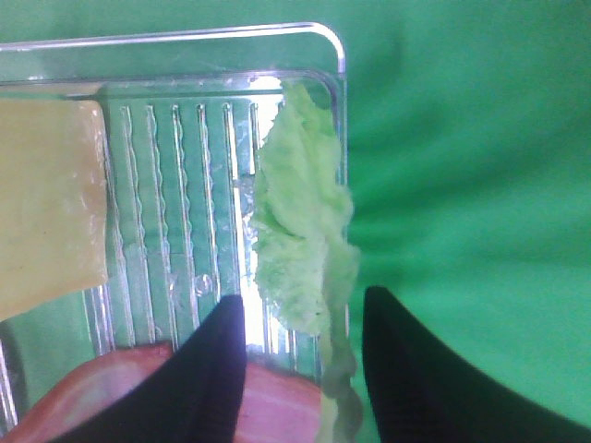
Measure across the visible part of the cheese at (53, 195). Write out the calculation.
Actual size ≈ 7.8 cm
Edges: (53, 101), (53, 298)
Apparent size = 298 - 101 = 197 px
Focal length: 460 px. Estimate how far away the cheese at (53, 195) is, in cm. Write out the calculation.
Distance = focal length * actual size / apparent size = 460 * 7.8 / 197 = 18.2 cm
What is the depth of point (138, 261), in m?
0.205
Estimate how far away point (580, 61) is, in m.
0.153
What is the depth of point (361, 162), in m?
0.177
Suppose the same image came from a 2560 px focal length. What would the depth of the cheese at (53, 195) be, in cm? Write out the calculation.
Distance = focal length * actual size / apparent size = 2560 * 7.8 / 197 = 101.4 cm
